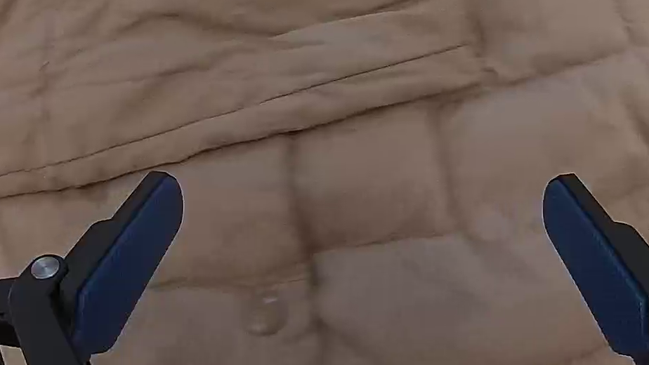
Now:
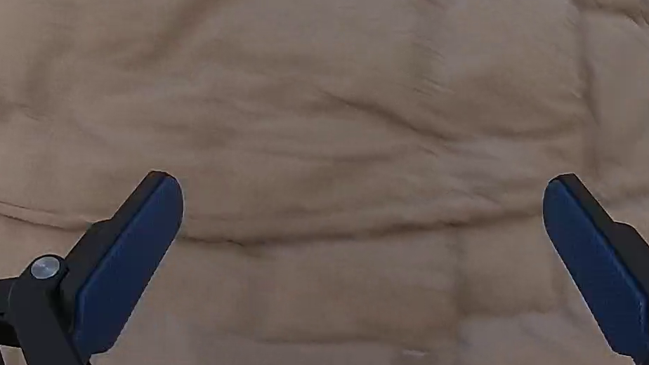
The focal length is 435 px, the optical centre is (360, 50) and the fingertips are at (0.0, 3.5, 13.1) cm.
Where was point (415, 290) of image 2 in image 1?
[246, 219]
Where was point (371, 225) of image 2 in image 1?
[188, 146]
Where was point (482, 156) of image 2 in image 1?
[314, 44]
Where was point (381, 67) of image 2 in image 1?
out of view
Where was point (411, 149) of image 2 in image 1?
[229, 52]
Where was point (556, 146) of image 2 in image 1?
[415, 15]
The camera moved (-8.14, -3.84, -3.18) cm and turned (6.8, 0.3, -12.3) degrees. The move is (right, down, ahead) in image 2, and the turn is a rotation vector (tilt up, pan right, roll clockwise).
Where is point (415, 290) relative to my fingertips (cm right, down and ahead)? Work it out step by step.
In image 1: (246, 219)
Lens distortion: too large to triangulate
Depth by eye ~ 17.3 cm
Right of the camera ~ 2.5 cm
Down from the camera ~ 10.8 cm
Offset = (right, down, depth) - fingertips = (2.5, 10.8, 17.3) - (0.0, 3.5, 13.1) = (2.5, 7.3, 4.2) cm
Is that point where the fingertips would close? no
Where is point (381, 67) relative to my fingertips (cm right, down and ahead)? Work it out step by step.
In image 1: out of view, so can't triangulate
Depth by eye ~ 21.2 cm
Right of the camera = (x - centre x) * depth / focal length = (381 - 360) * 21.2 / 435 = 1.0 cm
Down from the camera = (y - centre y) * depth / focal length = (67 - 50) * 21.2 / 435 = 0.8 cm
Offset = (right, down, depth) - fingertips = (1.0, 0.8, 21.2) - (0.0, 3.5, 13.1) = (1.0, -2.7, 8.1) cm
Is that point where the fingertips would close? no
